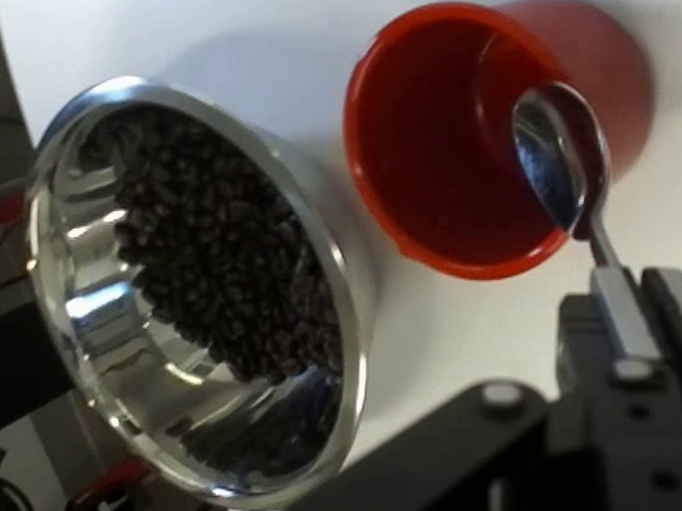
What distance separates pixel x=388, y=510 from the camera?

98 mm

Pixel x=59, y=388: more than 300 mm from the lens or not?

yes

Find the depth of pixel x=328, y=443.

385 mm

